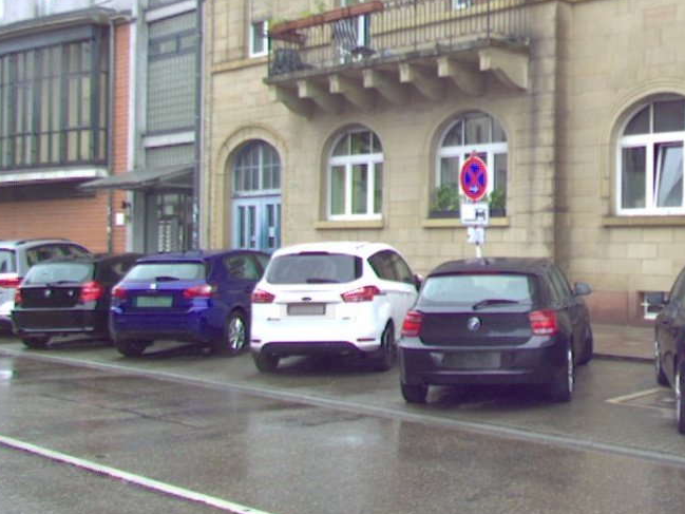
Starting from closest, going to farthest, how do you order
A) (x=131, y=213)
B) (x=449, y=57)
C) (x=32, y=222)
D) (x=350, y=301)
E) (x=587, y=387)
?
(x=587, y=387) → (x=350, y=301) → (x=449, y=57) → (x=131, y=213) → (x=32, y=222)

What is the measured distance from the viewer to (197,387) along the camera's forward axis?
12967 mm

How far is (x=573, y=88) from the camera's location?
1723 cm

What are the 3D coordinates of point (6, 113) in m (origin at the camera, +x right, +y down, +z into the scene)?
(-9.43, -4.05, 32.70)

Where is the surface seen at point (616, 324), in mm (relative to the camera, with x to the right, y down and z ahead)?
(4397, 1069, 16476)

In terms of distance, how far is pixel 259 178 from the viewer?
24.9 m

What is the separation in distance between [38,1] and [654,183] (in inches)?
928

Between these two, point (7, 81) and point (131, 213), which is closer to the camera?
point (131, 213)

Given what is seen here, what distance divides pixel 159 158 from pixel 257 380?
16612 millimetres

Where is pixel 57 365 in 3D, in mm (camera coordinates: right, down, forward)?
(-3973, 1499, 16215)

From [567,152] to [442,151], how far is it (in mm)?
2959

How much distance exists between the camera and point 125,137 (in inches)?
1161

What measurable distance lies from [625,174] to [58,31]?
1887 centimetres

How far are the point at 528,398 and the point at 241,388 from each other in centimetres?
371

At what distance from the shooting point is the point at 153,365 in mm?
15257

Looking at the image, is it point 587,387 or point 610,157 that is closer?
point 587,387

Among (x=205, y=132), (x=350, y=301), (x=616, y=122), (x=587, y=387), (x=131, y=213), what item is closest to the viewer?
(x=587, y=387)

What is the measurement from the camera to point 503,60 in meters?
17.1

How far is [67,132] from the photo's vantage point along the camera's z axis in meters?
30.7

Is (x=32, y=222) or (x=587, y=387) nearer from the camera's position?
(x=587, y=387)

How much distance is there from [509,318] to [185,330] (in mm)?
6118

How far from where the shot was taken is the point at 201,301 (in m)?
14.9

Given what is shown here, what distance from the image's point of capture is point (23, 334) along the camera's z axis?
55.9 ft
